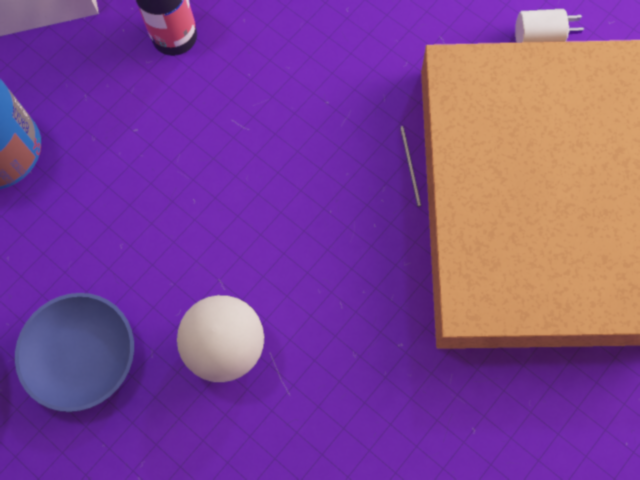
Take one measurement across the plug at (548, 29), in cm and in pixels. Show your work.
Physical size ~ 2.7 cm
Edges: (548, 10), (549, 41)
Apparent size = sqrt((549 - 548)**2 + (41 - 10)**2) = 31 px
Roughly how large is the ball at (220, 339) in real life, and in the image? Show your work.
Physical size ~ 6.5 cm
Edges: (177, 339), (263, 339)
Apparent size = 263 - 177 = 86 px
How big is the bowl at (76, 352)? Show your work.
Physical size ~ 9.4 cm
Edges: (15, 352), (133, 352)
Apparent size = 133 - 15 = 118 px
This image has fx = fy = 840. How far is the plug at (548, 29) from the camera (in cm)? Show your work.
Distance = focal length * physical size / apparent size = 840 * 2.7 / 31 = 73.2 cm
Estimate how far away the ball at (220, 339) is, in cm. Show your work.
Distance = focal length * physical size / apparent size = 840 * 6.5 / 86 = 63.5 cm
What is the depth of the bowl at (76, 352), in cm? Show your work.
Distance = focal length * physical size / apparent size = 840 * 9.4 / 118 = 66.9 cm
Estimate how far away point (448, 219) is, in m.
0.665
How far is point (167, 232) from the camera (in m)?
0.716
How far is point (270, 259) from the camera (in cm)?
70.6
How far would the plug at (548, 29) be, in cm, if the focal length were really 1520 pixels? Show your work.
Distance = focal length * physical size / apparent size = 1520 * 2.7 / 31 = 132.4 cm
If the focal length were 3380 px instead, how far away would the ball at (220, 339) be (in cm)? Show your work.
Distance = focal length * physical size / apparent size = 3380 * 6.5 / 86 = 255.5 cm
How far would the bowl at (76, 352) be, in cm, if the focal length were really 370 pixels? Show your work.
Distance = focal length * physical size / apparent size = 370 * 9.4 / 118 = 29.5 cm
